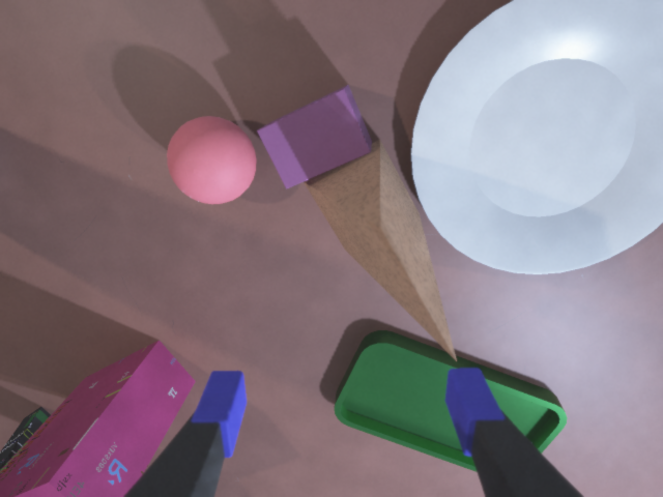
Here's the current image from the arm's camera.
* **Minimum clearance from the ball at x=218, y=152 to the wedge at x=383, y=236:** 36 millimetres
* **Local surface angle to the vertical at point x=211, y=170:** 70°
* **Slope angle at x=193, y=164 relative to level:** 9°
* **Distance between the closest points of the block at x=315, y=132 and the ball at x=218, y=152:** 11 millimetres
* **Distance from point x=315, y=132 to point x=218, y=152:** 60 millimetres
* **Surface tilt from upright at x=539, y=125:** 90°
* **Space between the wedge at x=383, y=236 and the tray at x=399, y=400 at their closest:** 79 millimetres
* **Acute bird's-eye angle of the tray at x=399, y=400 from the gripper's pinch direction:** 21°
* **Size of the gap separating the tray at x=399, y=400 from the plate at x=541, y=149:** 91 millimetres
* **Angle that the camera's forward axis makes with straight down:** 25°
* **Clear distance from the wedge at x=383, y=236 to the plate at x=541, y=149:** 5 millimetres
